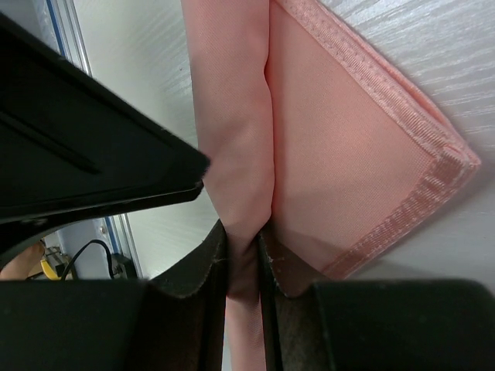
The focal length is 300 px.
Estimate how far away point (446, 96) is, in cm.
8.0
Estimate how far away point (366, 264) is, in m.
0.11
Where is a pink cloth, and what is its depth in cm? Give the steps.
Pixel: (322, 142)
Edges: (206, 187), (468, 147)
Apparent span = √((468 − 206)² + (187 − 147)²) = 265 px
Physical span ≈ 9.4 cm
Distance from the camera = focal length × physical span / apparent span = 300 × 9.4 / 265 = 10.6 cm
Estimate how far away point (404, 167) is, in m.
0.09
